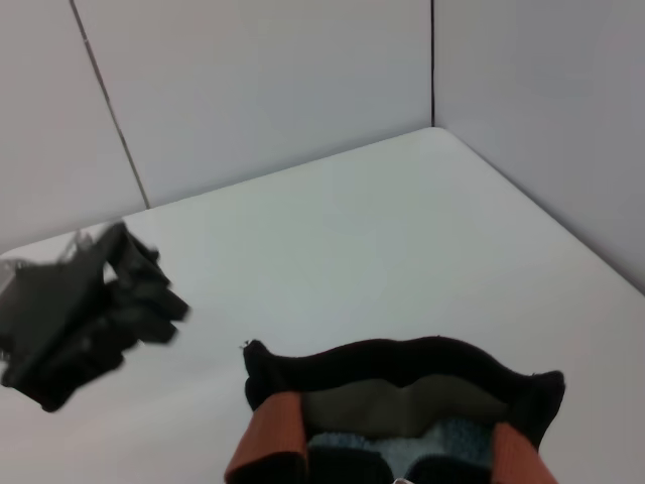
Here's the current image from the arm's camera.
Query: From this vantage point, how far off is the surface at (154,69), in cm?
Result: 68.3 centimeters.
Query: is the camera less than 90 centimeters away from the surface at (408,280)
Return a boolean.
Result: True
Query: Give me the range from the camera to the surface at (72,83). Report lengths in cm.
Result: 66.2 centimeters.
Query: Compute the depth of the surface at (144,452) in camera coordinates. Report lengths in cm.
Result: 49.3 centimeters.
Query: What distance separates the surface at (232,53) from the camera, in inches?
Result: 27.6 inches.
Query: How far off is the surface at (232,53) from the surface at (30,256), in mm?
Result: 331 millimeters.
